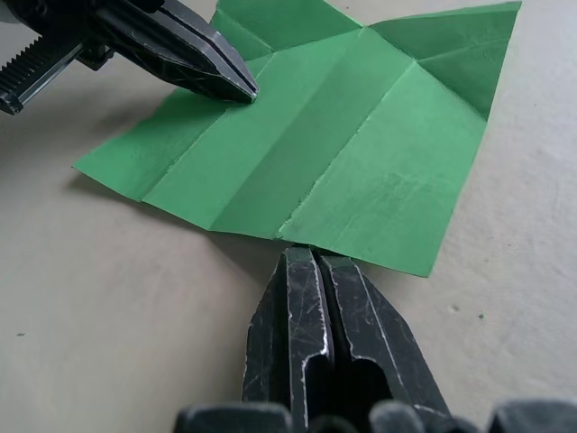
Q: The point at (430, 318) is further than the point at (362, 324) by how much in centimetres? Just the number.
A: 3.1
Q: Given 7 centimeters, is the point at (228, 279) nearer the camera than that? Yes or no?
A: no
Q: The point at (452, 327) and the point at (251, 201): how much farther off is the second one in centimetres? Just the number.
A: 3.3
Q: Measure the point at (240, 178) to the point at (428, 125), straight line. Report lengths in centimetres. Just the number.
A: 7.2
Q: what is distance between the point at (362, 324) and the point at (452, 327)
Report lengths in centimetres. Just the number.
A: 4.3
